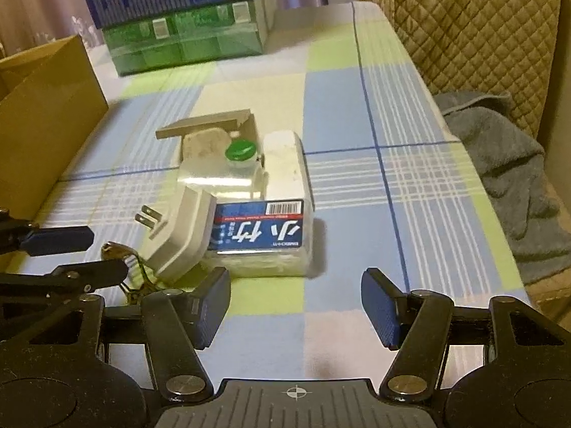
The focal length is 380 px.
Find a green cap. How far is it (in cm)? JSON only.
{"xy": [240, 152], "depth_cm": 34.4}
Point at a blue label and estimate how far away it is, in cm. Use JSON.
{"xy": [264, 238], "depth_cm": 26.8}
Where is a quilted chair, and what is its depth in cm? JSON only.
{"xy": [464, 2], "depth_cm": 61.3}
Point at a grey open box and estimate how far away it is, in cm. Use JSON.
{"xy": [206, 129], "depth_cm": 36.5}
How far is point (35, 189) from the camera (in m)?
0.365
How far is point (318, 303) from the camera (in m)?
0.259
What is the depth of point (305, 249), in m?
0.263
